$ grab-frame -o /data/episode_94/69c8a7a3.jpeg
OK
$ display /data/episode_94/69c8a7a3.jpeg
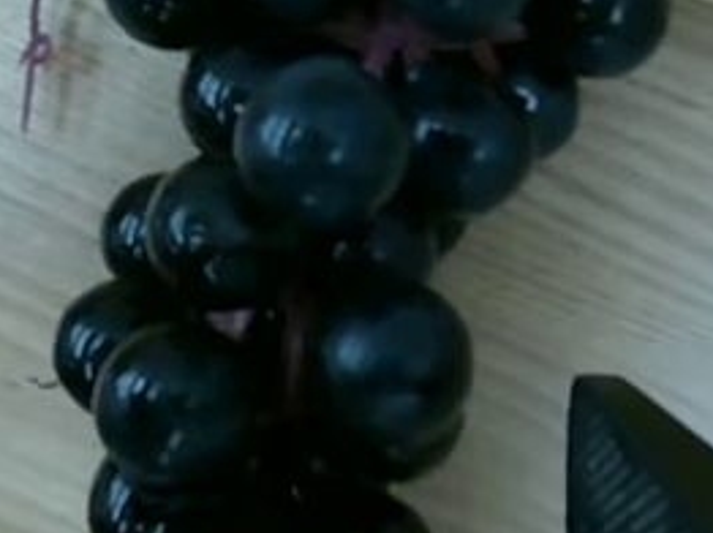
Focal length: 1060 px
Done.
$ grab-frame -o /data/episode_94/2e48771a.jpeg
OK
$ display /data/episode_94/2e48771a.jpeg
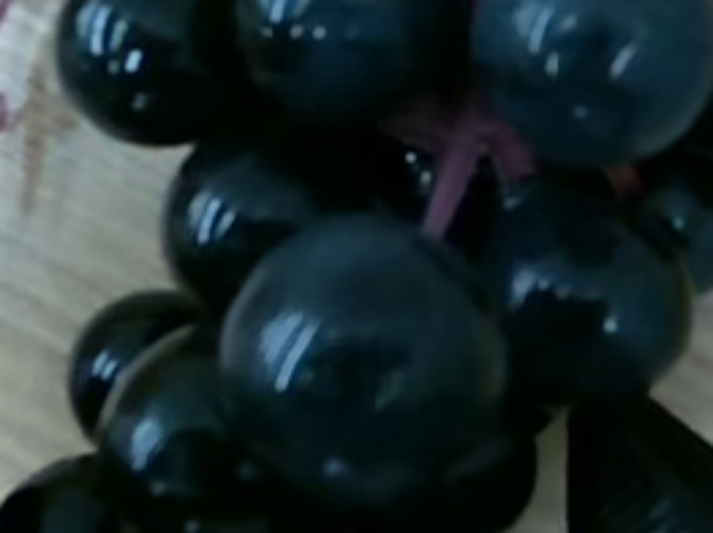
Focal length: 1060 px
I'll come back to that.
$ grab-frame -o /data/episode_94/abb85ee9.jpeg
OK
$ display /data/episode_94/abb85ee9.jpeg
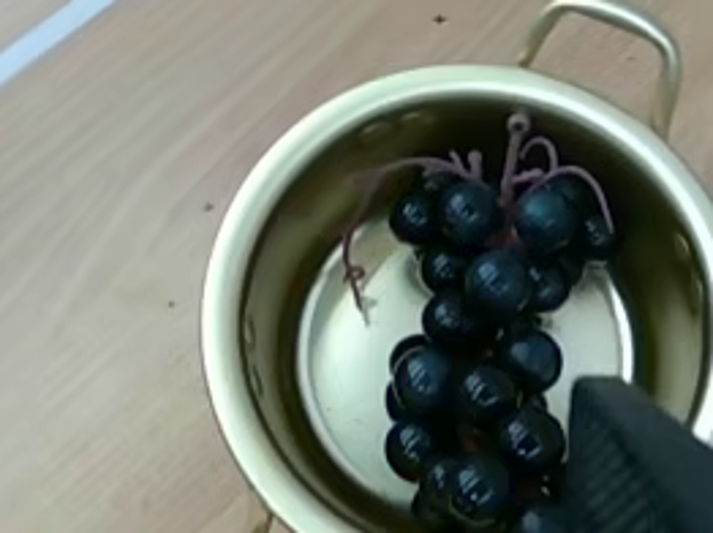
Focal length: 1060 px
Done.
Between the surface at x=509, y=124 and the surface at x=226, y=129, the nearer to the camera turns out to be the surface at x=509, y=124.
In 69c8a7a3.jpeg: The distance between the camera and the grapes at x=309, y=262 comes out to 6 in.
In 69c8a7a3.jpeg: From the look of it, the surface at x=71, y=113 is 7 in from the camera.
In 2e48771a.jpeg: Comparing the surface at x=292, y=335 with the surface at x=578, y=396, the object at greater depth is the surface at x=578, y=396.
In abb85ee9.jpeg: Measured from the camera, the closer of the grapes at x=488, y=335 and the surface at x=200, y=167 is the grapes at x=488, y=335.
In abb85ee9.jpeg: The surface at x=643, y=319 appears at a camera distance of 14 in.
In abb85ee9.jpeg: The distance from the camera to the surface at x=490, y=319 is 13 in.
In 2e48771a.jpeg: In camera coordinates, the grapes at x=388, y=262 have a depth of 3 in.
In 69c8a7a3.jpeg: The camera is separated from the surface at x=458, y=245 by 7 in.
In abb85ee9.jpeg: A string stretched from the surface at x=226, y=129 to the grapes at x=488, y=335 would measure 6 in.
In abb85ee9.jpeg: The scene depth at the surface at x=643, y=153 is 13 in.
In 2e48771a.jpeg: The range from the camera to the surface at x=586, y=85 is 3 in.
